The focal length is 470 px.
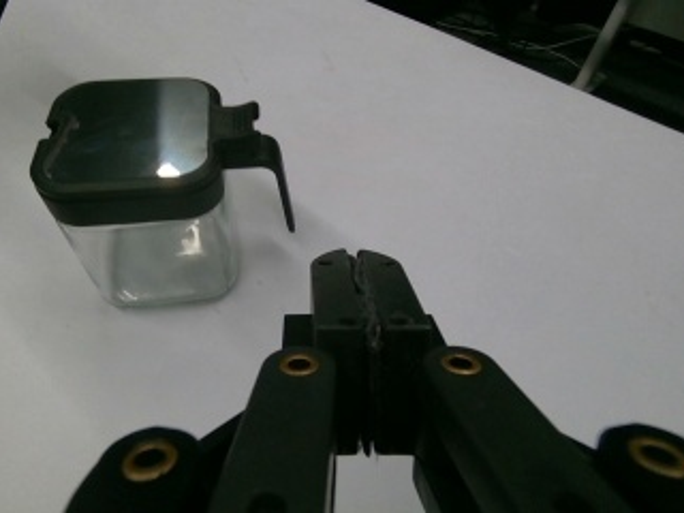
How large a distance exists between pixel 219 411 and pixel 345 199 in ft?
0.493

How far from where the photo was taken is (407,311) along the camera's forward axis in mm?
84

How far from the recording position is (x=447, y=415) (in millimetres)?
64

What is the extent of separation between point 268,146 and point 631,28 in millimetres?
1997

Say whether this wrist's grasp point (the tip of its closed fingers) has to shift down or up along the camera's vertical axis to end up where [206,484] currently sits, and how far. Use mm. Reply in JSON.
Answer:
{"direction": "down", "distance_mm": 22}

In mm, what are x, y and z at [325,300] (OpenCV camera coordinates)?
(-3, 8, 88)

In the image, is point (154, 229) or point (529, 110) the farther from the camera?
point (529, 110)

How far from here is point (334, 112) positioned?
0.352m

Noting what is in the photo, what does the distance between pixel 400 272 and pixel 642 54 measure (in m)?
2.153

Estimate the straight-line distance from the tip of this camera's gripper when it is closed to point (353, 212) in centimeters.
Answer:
18.1

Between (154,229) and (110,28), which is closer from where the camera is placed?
(154,229)

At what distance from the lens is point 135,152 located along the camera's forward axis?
0.181 m

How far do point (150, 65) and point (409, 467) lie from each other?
0.352 metres

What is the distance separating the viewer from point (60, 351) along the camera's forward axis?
0.217 m

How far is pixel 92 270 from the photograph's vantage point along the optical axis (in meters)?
0.204

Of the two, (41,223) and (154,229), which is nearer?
(154,229)

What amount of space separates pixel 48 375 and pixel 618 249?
32.7 centimetres

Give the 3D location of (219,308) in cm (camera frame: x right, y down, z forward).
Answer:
(-6.5, 2.7, 24.0)

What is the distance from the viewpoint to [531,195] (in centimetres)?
31.7

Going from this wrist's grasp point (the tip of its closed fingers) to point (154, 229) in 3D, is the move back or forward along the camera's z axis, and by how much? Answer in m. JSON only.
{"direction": "forward", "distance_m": 0.077}

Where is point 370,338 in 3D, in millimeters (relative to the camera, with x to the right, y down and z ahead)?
(5, 14, 82)

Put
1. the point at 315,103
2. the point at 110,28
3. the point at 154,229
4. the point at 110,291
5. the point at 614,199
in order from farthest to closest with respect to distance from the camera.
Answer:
the point at 110,28 → the point at 315,103 → the point at 614,199 → the point at 110,291 → the point at 154,229

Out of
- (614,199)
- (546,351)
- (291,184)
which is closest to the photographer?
(546,351)

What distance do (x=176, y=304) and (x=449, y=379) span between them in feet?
0.649

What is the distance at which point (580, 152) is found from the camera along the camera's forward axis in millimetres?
350

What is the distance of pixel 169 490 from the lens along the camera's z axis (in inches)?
1.98

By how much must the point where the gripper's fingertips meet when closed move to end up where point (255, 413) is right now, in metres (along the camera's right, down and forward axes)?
(-0.013, 0.014, -0.052)
